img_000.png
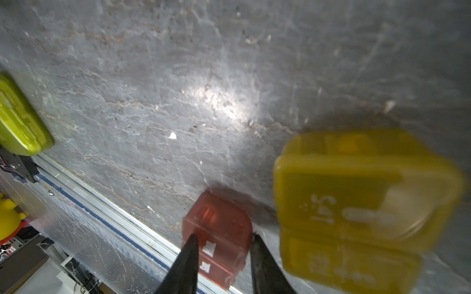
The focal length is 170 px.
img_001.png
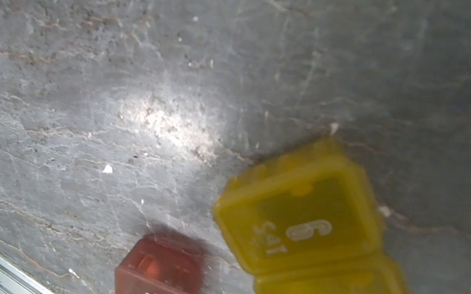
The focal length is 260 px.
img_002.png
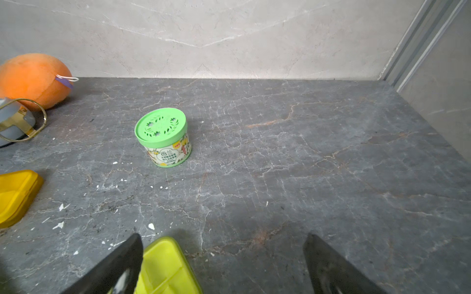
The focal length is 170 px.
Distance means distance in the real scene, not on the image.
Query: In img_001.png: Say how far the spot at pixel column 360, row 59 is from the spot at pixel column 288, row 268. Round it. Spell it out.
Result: Two inches
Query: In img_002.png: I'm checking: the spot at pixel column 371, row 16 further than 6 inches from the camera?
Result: Yes
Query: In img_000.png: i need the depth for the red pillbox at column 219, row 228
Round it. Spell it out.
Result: Four inches
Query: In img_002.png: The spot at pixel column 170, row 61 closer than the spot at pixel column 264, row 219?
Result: No
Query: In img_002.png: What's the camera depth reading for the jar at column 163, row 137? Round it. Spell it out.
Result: Eight inches
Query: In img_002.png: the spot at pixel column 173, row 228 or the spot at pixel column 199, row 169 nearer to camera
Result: The spot at pixel column 173, row 228
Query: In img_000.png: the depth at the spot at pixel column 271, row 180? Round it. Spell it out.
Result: Three inches
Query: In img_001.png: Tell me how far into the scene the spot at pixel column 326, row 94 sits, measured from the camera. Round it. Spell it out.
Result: Three inches
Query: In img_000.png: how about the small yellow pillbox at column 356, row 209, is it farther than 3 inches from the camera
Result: No
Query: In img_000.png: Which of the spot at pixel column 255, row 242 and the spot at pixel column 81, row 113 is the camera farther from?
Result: The spot at pixel column 81, row 113
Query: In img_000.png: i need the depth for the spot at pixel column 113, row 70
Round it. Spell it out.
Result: Four inches
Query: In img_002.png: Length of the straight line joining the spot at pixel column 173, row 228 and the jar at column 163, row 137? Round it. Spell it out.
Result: Four inches
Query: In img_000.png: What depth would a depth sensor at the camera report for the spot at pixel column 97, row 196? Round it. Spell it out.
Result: Eight inches
